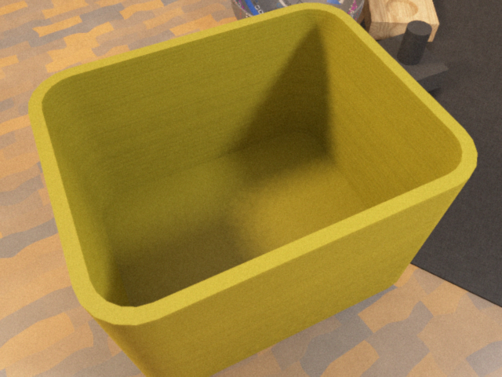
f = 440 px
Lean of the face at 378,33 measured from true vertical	0 degrees
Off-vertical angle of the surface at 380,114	0 degrees
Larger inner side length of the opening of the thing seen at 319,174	23.2 cm
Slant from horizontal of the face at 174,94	90 degrees
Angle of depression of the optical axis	55 degrees
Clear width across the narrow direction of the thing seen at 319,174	18.2 cm
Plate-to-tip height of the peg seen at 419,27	4.1 cm
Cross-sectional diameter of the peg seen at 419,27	2.7 cm
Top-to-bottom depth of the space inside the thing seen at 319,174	14.7 cm
